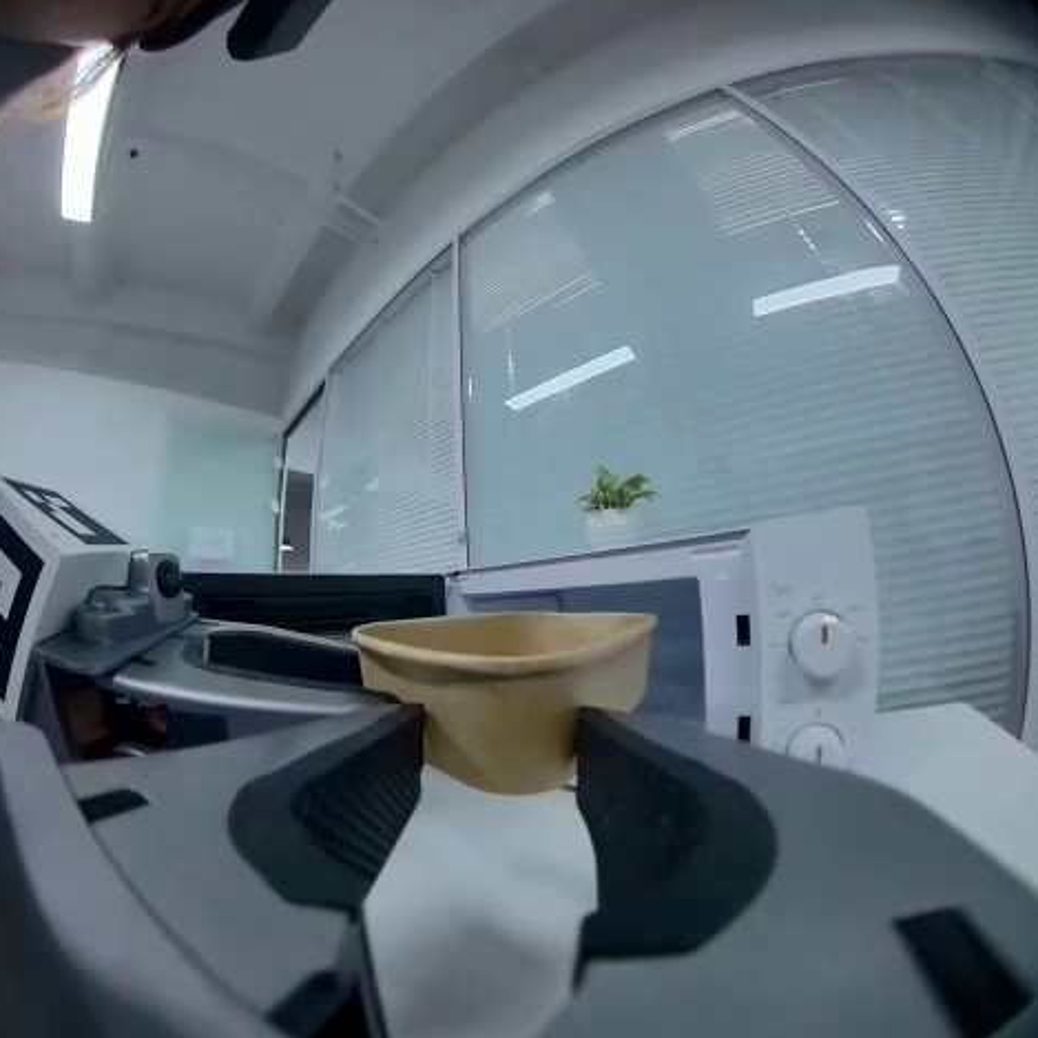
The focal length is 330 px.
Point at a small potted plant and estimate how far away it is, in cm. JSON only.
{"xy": [609, 523], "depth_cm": 32.8}
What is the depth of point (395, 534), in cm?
108.1
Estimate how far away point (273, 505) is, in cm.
221.6
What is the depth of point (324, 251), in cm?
180.2
